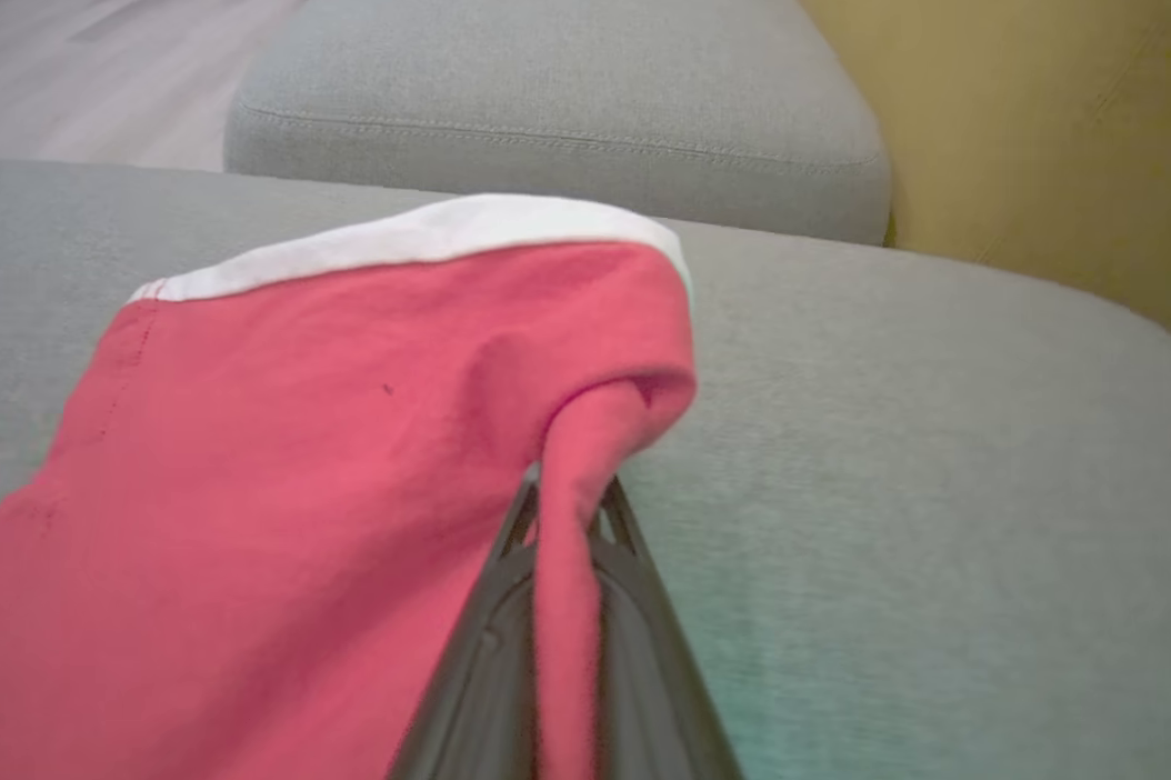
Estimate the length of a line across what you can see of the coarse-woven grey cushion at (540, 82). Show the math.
Physical size ≈ 50.1 cm
Endpoints: (264, 51), (874, 120)
Apparent size = sqrt((874 - 264)^2 + (120 - 51)^2) = 614 px
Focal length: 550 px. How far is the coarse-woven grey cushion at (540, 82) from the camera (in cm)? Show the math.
Depth = focal length * physical size / apparent size = 550 * 50.1 / 614 = 44.9 cm
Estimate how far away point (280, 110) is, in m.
0.40
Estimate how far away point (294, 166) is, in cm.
41.0
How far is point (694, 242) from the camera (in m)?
0.27
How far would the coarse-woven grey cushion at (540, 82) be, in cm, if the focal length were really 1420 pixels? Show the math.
Depth = focal length * physical size / apparent size = 1420 * 50.1 / 614 = 115.9 cm
